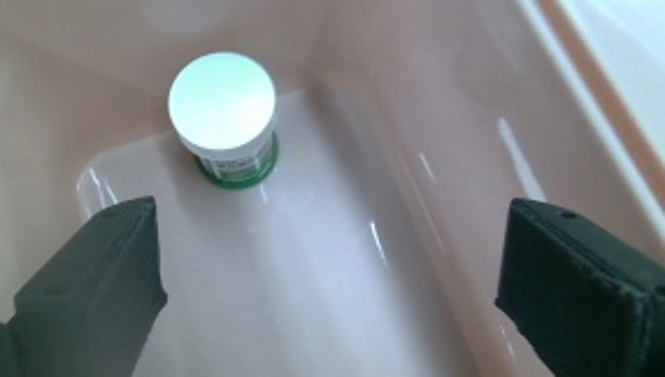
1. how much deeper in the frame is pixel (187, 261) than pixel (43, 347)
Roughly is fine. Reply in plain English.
The camera's distance to pixel (187, 261) is greater than its distance to pixel (43, 347) by 6 in.
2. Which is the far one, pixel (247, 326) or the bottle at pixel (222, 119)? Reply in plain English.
Of pixel (247, 326) and the bottle at pixel (222, 119), the camera is farther from pixel (247, 326).
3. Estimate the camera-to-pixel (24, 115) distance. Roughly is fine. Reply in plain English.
From the lens, pixel (24, 115) is about 7 in away.
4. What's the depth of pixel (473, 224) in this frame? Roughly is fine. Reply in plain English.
The estimated depth of pixel (473, 224) from the camera is 8 in.
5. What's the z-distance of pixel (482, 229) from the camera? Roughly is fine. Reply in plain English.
Pixel (482, 229) has a depth from the camera of 8 in.
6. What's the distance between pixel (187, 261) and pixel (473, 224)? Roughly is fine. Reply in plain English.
As the crow flies, pixel (187, 261) to pixel (473, 224) is 5 in.
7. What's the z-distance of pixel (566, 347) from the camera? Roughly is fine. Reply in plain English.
Pixel (566, 347) appears at a camera distance of 3 in.
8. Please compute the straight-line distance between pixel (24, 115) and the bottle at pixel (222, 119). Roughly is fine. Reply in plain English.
The vector from pixel (24, 115) to the bottle at pixel (222, 119) has a length of 3 in.
